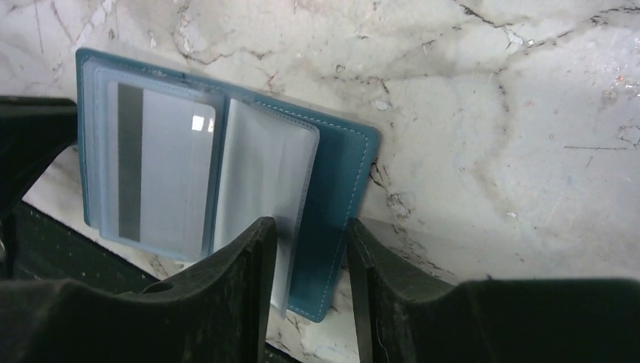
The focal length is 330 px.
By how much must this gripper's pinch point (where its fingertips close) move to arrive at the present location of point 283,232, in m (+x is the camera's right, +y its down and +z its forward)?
(-0.013, 0.005, 0.009)

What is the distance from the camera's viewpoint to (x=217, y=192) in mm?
170

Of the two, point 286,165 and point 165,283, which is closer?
point 165,283

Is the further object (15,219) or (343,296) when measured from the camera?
(15,219)

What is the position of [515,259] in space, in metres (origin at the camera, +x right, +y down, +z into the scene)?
(0.077, 0.030, 0.129)

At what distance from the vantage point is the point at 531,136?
4.56 inches

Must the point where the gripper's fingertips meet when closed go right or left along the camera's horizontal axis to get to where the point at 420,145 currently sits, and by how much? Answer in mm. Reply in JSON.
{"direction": "right", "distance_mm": 45}

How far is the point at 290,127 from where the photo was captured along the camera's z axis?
0.143m

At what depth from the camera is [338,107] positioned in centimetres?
14.1

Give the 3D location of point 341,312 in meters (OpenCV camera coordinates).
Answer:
(0.010, 0.067, 0.169)

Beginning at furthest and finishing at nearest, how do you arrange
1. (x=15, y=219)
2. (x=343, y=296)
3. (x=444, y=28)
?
(x=15, y=219), (x=343, y=296), (x=444, y=28)

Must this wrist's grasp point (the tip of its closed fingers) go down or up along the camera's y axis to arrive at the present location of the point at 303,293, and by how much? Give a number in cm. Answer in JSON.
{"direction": "down", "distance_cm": 3.9}

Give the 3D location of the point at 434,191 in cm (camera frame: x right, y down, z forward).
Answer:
(4.6, 0.3, 13.4)

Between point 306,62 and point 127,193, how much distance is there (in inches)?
4.65

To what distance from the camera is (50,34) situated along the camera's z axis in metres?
0.199

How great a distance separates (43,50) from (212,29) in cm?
13.5

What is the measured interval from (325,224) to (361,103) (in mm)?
57

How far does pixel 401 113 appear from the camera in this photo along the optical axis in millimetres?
131

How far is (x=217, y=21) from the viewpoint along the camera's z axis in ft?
0.501

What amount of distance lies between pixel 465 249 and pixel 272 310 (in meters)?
0.112

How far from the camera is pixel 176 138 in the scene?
160mm

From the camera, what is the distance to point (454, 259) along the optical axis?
5.44 inches

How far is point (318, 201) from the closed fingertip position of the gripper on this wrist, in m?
0.012

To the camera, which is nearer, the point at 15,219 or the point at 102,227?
the point at 102,227

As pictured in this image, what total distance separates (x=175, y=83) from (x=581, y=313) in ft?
0.551

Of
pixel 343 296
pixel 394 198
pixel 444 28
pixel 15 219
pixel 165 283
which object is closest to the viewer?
pixel 165 283

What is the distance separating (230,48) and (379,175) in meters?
0.091
